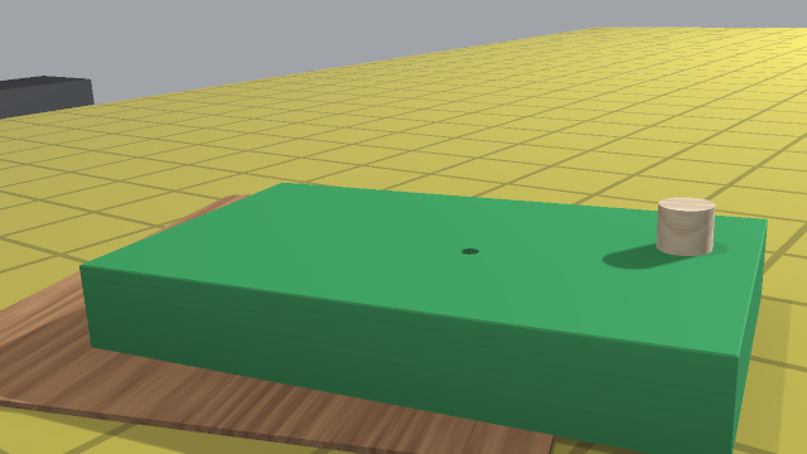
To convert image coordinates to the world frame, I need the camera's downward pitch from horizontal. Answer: 16°
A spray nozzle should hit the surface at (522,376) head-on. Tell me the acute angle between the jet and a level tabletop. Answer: 0°
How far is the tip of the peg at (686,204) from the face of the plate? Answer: 15 millimeters
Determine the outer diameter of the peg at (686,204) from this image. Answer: 18 millimeters
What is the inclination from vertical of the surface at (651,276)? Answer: 90°
